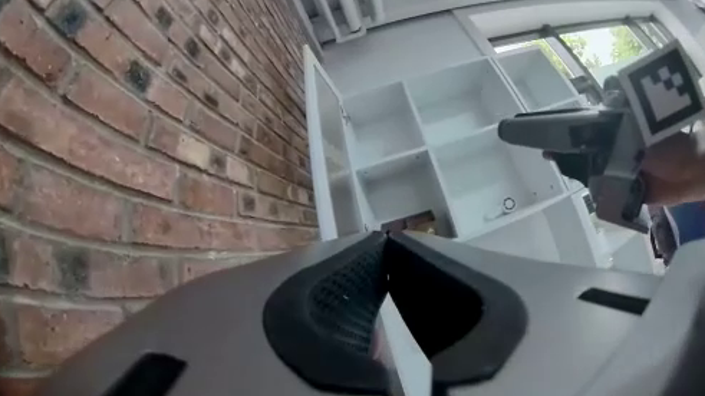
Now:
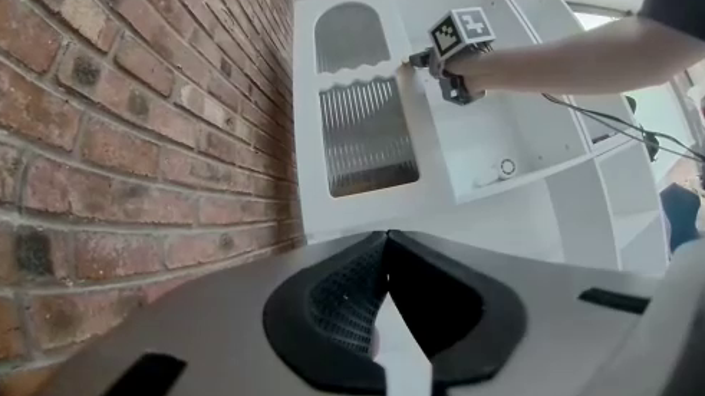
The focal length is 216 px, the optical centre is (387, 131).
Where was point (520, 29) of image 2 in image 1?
[509, 96]
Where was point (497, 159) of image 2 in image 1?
[500, 198]
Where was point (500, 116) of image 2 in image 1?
[500, 160]
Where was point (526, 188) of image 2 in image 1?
[526, 221]
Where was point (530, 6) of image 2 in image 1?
[520, 63]
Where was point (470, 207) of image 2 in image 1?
[481, 237]
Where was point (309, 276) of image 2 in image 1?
on the gripper
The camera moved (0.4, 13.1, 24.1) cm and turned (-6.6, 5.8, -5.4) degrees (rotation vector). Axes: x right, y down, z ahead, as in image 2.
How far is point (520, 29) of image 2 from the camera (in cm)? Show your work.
In image 1: (509, 96)
Lens distortion: too large to triangulate
Estimated depth: about 58.8 cm
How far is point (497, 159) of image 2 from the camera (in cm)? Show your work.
In image 1: (500, 198)
Lens distortion: too large to triangulate
Estimated depth: about 66.5 cm
